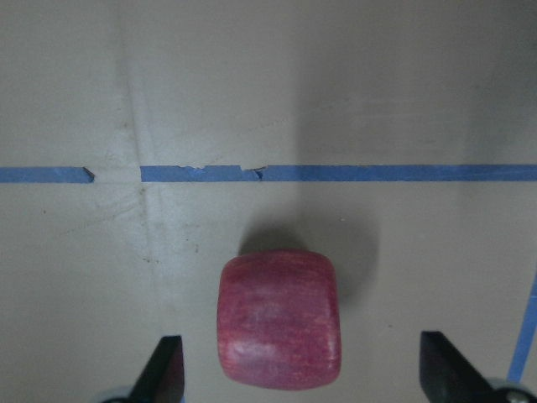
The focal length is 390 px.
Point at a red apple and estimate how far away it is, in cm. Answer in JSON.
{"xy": [278, 316], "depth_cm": 19.3}
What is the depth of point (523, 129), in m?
0.211
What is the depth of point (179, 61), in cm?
20.5
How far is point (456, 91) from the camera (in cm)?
20.5
